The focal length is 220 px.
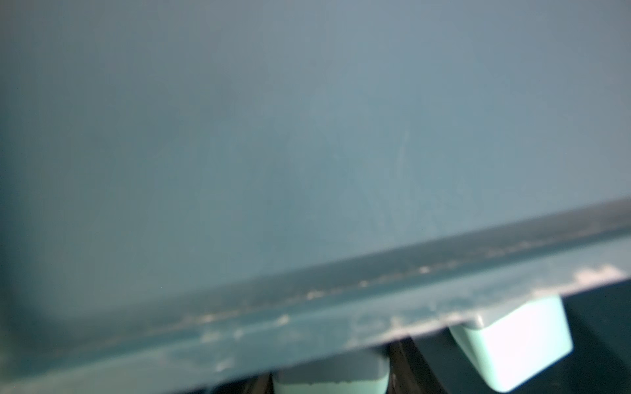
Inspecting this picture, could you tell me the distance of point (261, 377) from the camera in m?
0.063

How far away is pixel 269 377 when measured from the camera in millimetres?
68

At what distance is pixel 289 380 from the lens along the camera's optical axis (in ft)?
0.250

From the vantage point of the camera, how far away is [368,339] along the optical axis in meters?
0.101

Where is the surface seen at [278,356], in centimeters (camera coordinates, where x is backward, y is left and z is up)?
(-7.7, 1.6, -5.2)

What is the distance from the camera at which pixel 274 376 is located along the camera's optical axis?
2.85 inches

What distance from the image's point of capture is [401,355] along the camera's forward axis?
69 mm

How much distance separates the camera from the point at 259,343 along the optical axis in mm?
97

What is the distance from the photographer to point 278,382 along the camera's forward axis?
0.075m

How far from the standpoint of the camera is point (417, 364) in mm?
65
